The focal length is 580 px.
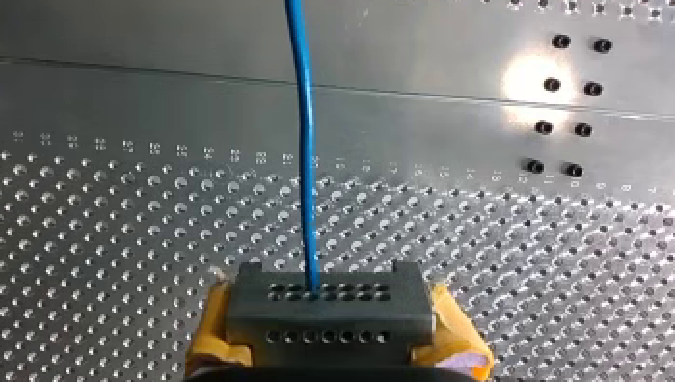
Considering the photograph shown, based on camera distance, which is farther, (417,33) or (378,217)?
(378,217)

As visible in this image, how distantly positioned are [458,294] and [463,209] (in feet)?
0.234

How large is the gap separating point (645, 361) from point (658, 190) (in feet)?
0.495

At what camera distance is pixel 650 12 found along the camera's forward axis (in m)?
0.423

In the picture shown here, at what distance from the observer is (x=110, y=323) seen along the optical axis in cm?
46.8

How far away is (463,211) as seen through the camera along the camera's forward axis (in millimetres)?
455

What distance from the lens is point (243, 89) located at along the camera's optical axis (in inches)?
16.75

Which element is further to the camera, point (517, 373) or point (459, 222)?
point (517, 373)

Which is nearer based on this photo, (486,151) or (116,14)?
(116,14)

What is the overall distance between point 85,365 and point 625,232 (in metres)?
0.453

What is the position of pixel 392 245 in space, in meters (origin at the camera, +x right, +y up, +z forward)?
(0.044, -0.044, 0.460)

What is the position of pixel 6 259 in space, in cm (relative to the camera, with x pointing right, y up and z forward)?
(-26.1, -5.4, 45.1)

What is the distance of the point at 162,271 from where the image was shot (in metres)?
0.458

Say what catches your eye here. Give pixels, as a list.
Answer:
- cable (307, 151)

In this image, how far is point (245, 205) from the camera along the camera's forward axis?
44.8 centimetres

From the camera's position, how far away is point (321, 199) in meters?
0.449

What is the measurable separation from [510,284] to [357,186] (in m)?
0.150

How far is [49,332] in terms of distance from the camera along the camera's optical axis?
1.535 ft
